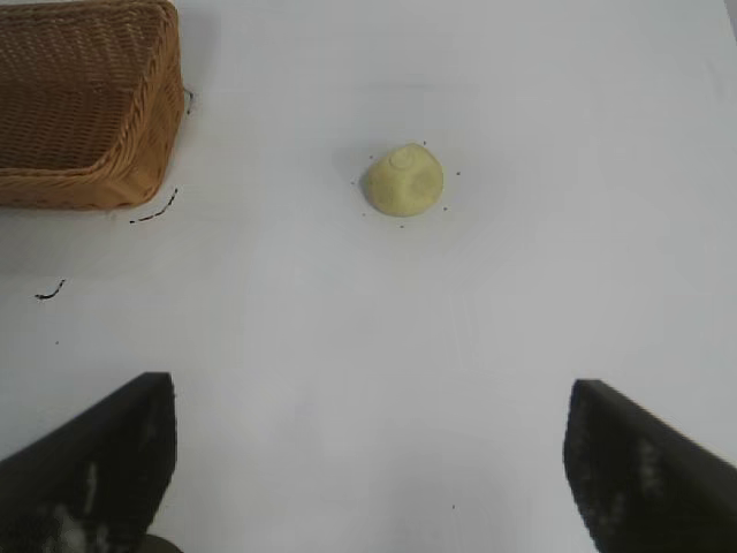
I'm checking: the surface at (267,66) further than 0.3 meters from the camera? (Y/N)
Y
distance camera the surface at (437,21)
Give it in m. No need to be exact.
About 0.57 meters
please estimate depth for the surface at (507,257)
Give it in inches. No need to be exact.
About 17 inches
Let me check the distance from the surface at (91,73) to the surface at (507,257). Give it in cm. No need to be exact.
About 40 centimeters
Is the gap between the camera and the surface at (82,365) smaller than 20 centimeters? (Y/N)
N
